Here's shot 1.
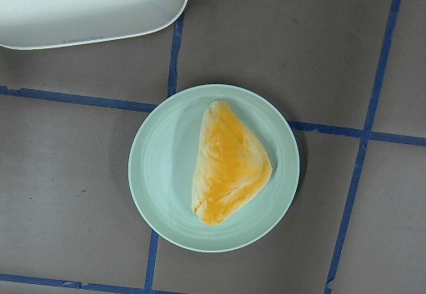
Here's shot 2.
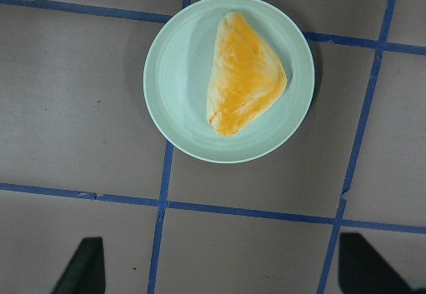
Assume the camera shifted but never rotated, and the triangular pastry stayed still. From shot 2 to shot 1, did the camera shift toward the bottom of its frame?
no
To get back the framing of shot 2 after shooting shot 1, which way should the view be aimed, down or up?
down
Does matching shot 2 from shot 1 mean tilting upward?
no
